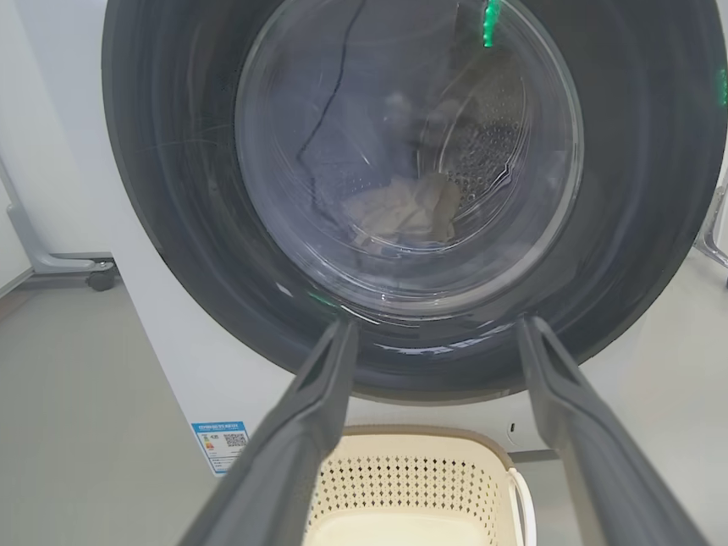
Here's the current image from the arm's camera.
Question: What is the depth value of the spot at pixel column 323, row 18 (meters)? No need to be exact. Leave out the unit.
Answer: 0.36

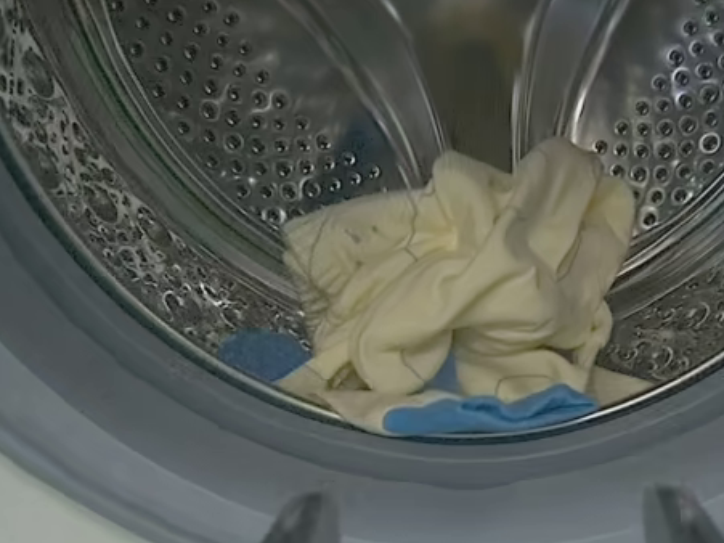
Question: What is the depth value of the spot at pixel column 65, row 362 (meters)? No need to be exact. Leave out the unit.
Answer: 0.25

